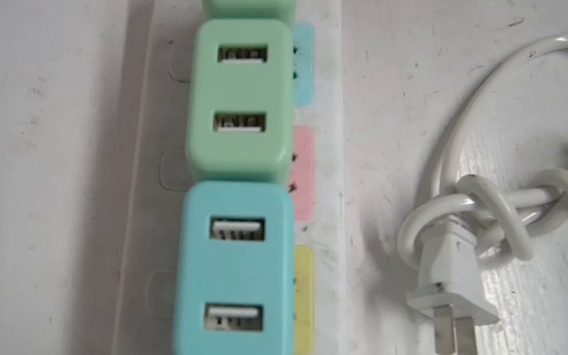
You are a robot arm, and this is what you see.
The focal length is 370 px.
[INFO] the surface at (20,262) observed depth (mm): 146
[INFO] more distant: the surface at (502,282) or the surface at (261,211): surface at (502,282)
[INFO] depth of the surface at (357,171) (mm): 172
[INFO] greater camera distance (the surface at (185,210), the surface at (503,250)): surface at (503,250)
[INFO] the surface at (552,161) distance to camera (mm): 181
